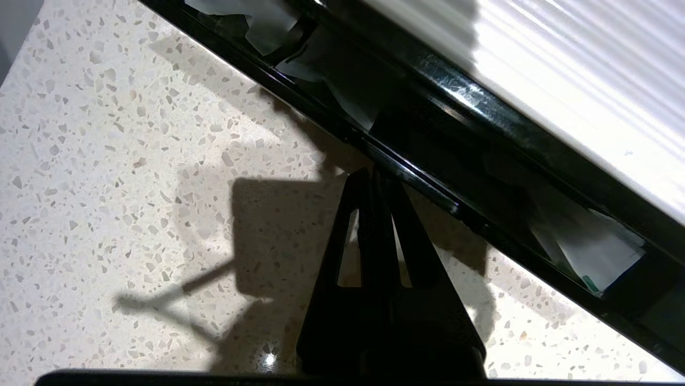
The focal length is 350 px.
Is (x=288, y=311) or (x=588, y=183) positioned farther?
(x=288, y=311)

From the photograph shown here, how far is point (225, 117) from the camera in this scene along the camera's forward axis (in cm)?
15.3

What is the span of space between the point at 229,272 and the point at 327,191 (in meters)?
0.060

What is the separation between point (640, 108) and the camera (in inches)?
3.23

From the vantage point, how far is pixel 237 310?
16.6 cm

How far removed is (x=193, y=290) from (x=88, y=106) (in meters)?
0.096

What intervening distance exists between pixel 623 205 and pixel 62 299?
0.747 ft

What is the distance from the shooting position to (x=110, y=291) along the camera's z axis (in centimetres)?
16.8

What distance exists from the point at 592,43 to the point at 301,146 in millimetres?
107

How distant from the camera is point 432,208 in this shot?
154 mm

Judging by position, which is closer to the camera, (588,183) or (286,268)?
(588,183)

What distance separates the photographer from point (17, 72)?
0.507ft

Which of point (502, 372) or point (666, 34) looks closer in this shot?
point (666, 34)

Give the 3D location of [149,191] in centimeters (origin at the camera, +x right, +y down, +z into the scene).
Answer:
(-8.8, -0.4, 16.0)

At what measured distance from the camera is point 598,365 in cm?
16.4

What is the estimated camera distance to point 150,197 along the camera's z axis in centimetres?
16.0

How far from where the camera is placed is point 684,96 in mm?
81

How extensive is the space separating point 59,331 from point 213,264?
88 mm

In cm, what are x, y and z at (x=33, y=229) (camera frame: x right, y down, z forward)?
(-14.7, 1.5, 16.6)

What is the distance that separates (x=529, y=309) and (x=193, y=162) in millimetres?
169

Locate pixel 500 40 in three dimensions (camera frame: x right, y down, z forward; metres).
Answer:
(0.037, -0.037, 0.081)
